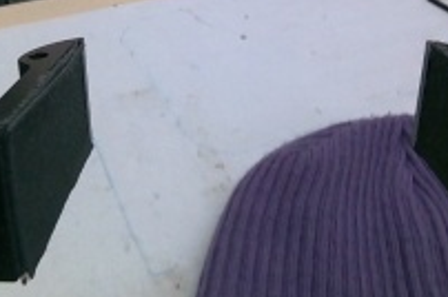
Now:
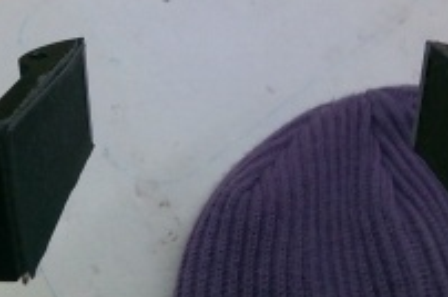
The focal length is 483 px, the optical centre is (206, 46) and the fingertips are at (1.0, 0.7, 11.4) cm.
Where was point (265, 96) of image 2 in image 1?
[313, 114]
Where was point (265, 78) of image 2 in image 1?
[315, 102]
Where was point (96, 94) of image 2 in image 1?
[176, 86]
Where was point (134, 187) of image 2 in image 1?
[196, 150]
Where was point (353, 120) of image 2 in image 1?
[386, 129]
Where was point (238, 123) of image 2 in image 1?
[288, 127]
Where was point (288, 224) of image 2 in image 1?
[319, 197]
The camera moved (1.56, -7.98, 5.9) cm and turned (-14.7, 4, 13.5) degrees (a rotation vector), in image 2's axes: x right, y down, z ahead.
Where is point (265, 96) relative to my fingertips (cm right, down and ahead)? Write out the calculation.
Match in image 1: (313, 114)
Lens distortion: small
With the camera's turn undone = (313, 114) rotated by (14.7, -4, -13.5) degrees = (277, -32)
Disparity in y = -32 - 96 = -128 px
Pixels from centre = -32 - 46 = -78 px
Depth = (focal length · move down - pixels from centre · move ahead) / disparity = (483 · (-7.98) - (-78) · 5.9) / (-128) = (-3854.34 - (-460.2)) / (-128) = -3394.14 / (-128) = 26.5 cm
Right of the camera = (x - centre x) · depth / focal length = (265 - 206) · 26.5 / 483 = 3.2 cm
Down from the camera = (y - centre y) · depth / focal length = (96 - 46) · 26.5 / 483 = 2.7 cm
From the fingertips = (right, down, depth) - fingertips = (3.2, 2.7, 26.5) - (1.0, 0.7, 11.4) = (2.2, 2.0, 15.1) cm
If I closed now, would that point be between the fingertips? no
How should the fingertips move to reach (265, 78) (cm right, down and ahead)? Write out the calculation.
Match in image 1: (315, 102)
Lens distortion: small
With the camera's turn undone = (315, 102) rotated by (14.7, -4, -13.5) degrees = (276, -45)
Disparity in y = -45 - 78 = -123 px
Pixels from centre = -45 - 46 = -91 px
Depth = (focal length · move down - pixels from centre · move ahead) / disparity = (483 · (-7.98) - (-91) · 5.9) / (-123) = (-3854.34 - (-536.9)) / (-123) = -3317.44 / (-123) = 27.0 cm
Right of the camera = (x - centre x) · depth / focal length = (265 - 206) · 27.0 / 483 = 3.3 cm
Down from the camera = (y - centre y) · depth / focal length = (78 - 46) · 27.0 / 483 = 1.8 cm
From the fingertips = (right, down, depth) - fingertips = (3.3, 1.8, 27.0) - (1.0, 0.7, 11.4) = (2.3, 1.1, 15.6) cm
If I closed now, would that point be between the fingertips? no
